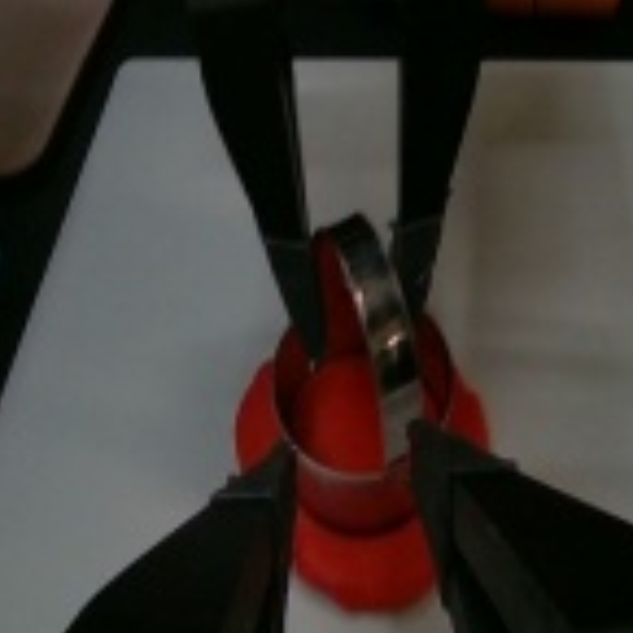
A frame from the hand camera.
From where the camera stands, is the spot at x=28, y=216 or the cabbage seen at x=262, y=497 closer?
Not visible
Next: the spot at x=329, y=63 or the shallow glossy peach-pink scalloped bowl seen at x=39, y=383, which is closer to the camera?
No shallow glossy peach-pink scalloped bowl in this image
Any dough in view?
Yes
